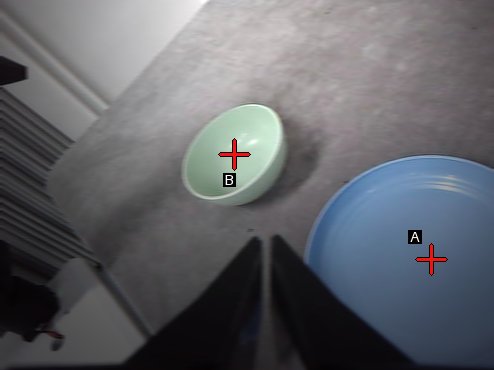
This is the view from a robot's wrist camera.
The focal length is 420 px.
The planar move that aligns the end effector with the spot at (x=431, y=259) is 14.1cm to the right and 14.4cm down.
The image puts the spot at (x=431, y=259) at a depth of 35.6cm.
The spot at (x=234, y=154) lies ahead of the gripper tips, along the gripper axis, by 41.4cm.
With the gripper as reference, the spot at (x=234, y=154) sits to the left.
